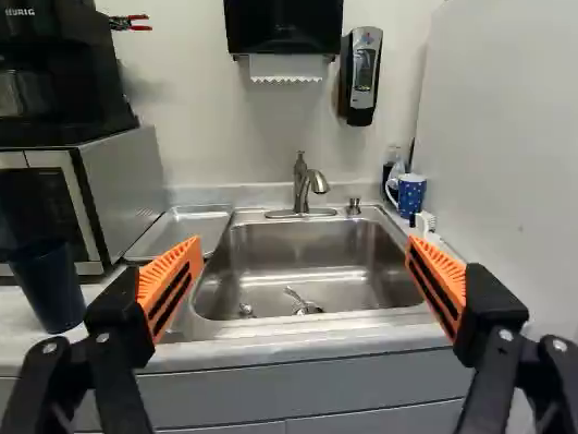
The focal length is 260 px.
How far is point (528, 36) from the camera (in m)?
0.48
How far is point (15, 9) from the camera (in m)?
0.44
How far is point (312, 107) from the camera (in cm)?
92.9
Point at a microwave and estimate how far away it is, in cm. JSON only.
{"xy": [122, 192], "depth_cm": 66.5}
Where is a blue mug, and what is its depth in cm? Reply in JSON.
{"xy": [412, 196], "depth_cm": 86.3}
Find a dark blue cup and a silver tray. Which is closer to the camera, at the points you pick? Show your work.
Dark blue cup: at (49, 288), depth ≈ 44.7 cm
Silver tray: at (180, 230), depth ≈ 83.4 cm
Compare the depths: 44.7 < 83.4
Closer: dark blue cup
